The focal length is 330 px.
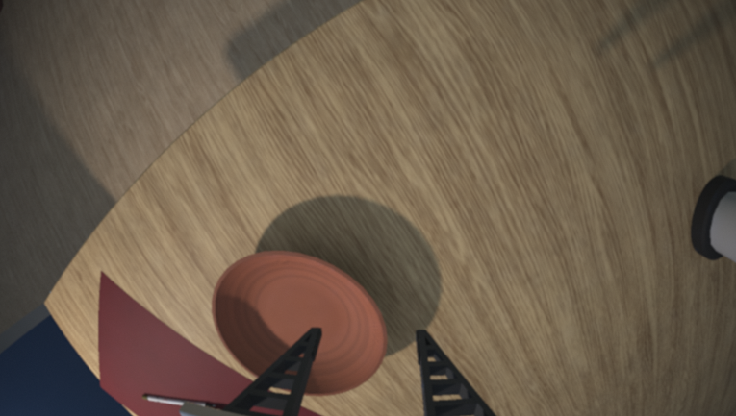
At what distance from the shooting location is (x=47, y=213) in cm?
102.3

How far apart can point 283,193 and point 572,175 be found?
22.2 centimetres

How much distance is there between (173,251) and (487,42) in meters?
0.312

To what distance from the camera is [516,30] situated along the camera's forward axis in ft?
0.633

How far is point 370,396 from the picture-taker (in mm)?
294

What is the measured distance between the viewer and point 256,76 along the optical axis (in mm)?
218

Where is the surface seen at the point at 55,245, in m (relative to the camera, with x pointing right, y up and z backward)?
(-1.505, -0.182, -1.067)

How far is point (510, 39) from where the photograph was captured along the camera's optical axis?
0.195 metres

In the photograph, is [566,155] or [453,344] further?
[453,344]

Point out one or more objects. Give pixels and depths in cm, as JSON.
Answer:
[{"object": "bowl", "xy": [288, 307], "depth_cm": 26.5}, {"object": "pen", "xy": [173, 401], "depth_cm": 33.0}]

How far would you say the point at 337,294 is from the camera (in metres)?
0.256

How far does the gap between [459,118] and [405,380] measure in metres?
0.240

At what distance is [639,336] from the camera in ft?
0.833

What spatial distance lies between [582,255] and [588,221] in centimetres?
3.0

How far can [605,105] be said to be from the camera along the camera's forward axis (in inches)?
7.84

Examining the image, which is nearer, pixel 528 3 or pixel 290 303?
pixel 528 3

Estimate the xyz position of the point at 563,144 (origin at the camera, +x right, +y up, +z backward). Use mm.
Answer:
(145, 47, -212)
